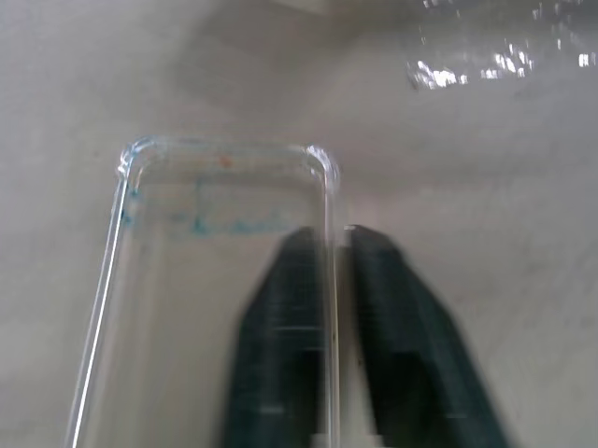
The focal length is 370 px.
How far away from the viewer does the surface at (199, 59) sit? [m] Return JSON. -> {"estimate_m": 0.127}
camera to the surface at (284, 147) distance pls
[m] Return JSON. -> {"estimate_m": 0.116}
How much is the distance from the surface at (284, 147) to the surface at (243, 173)? [m] Return JSON. -> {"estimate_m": 0.015}
Taking 0.054 m as the threshold, is the surface at (371, 177) beyond it from the camera? Return JSON. -> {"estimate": true}
Distance of the surface at (403, 260) from the lens? [m] Return JSON. -> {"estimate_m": 0.085}
distance from camera to the surface at (243, 173)? [m] Return JSON. -> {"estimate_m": 0.114}
